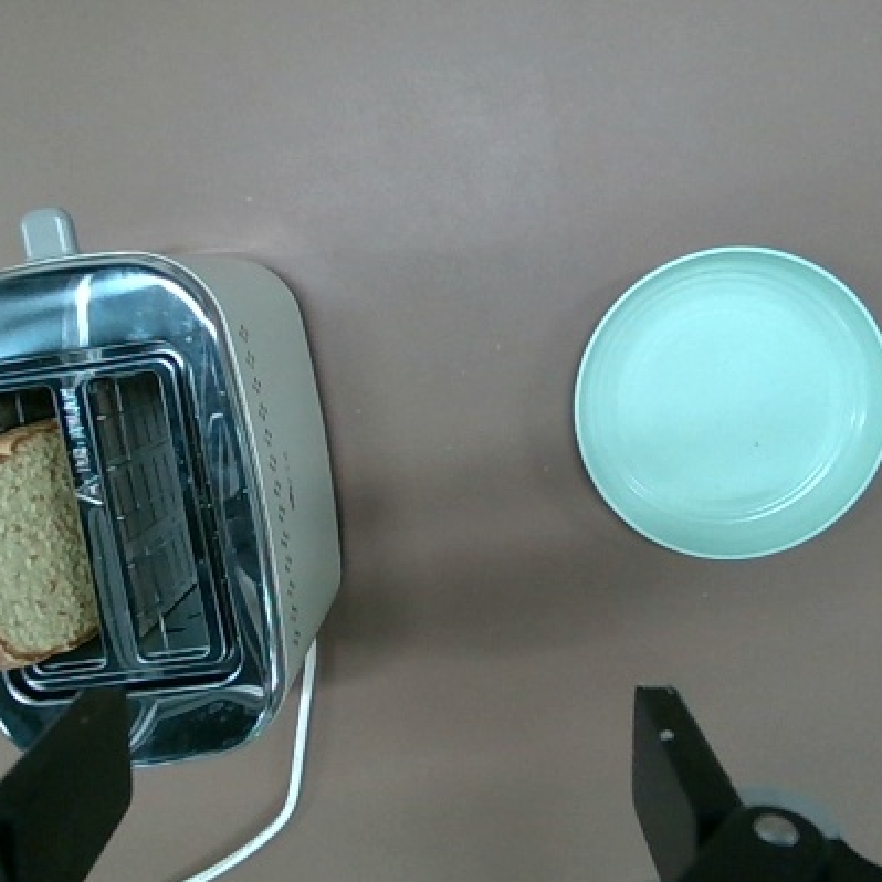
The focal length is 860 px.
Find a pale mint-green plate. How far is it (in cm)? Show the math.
Location: (732, 399)
Endpoints: (735, 248), (735, 558)
Apparent size = 558 − 248 = 310 px
Actual size ≈ 19.9 cm
Distance = focal length × actual size ÷ apparent size = 860 × 19.9 ÷ 310 = 55.2 cm
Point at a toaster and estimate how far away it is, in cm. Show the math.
Location: (169, 365)
Endpoints: (92, 254), (189, 757)
Apparent size = √((189 − 92)² + (757 − 254)²) = 512 px
Actual size ≈ 24.6 cm
Distance = focal length × actual size ÷ apparent size = 860 × 24.6 ÷ 512 = 41.3 cm
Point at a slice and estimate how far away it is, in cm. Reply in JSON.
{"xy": [5, 527], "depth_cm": 37.9}
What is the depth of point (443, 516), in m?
0.578
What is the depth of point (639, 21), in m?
0.532
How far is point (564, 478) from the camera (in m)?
0.571
